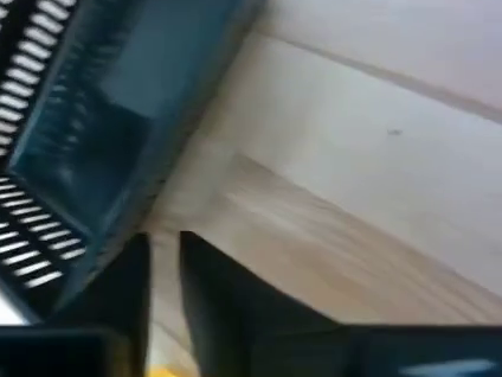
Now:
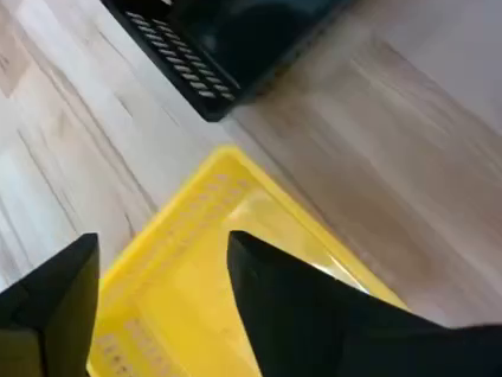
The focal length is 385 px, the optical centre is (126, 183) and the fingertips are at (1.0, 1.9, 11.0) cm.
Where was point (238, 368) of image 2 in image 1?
out of view
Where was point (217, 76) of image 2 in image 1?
[71, 233]
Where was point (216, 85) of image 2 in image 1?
[64, 254]
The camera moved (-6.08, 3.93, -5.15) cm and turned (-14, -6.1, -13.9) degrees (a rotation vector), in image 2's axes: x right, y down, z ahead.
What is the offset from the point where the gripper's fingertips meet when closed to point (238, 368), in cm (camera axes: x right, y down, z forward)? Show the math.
Match in image 1: out of view, so can't triangulate
Depth ~ 23.2 cm
Right of the camera ~ 6.8 cm
Down from the camera ~ 11.3 cm
Offset = (right, down, depth) - fingertips = (6.8, 11.3, 23.2) - (1.0, 1.9, 11.0) = (5.8, 9.4, 12.2) cm
Between the fingers? no
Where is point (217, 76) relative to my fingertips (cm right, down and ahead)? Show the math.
Match in image 1: (71, 233)
Lens distortion: small
With the camera's turn undone = (71, 233) rotated by (14, 6.1, 13.9) degrees = (113, 130)
Disparity in x = 113 - 217 = -104 px
Pixels from centre = 113 - 126 = -13 px
Depth = (focal length * move right - pixels from centre * move ahead) / disparity = (385 * (-6.08) - (-13) * (-5.15)) / (-104) = (-2340.8 - 66.95) / (-104) = -2407.75 / (-104) = 23.2 cm
Right of the camera = (x - centre x) * depth / focal length = (217 - 126) * 23.2 / 385 = 5.5 cm
Down from the camera = (y - centre y) * depth / focal length = (76 - 183) * 23.2 / 385 = -6.4 cm
Offset = (right, down, depth) - fingertips = (5.5, -6.4, 23.2) - (1.0, 1.9, 11.0) = (4.5, -8.3, 12.2) cm
Between the fingers? no
